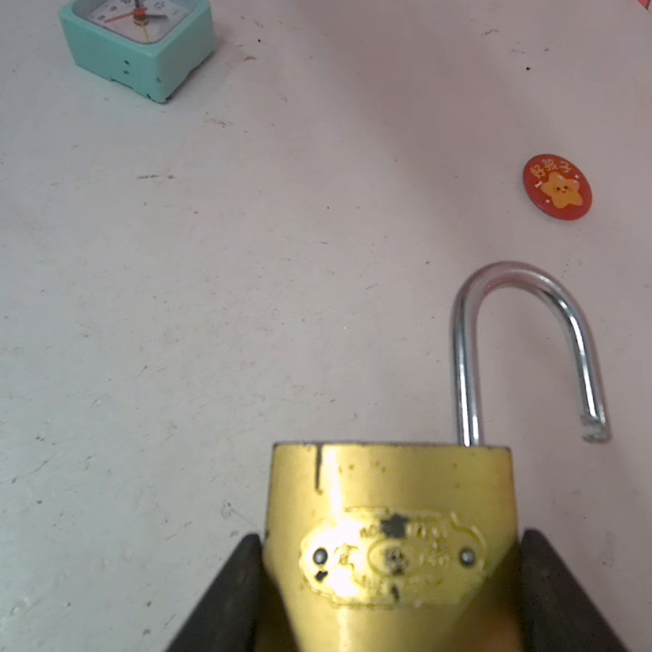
In a copy of this image mirrored top-to-bottom, is the brass padlock at (390, 629) to the left or right of the teal clock at (140, 29)? right
A guess about which side of the brass padlock at (390, 629) the teal clock at (140, 29) is on turned out correct. Which side was guessed, left or right? left
A list sorted from nearest to farthest from the camera puts the teal clock at (140, 29) before the brass padlock at (390, 629). Is that order correct or wrong? wrong
If this scene were split into depth-ordered layers for compositing, would the layer for the shackle at (467, 370) sit below the layer for the red round badge at (554, 183)? no
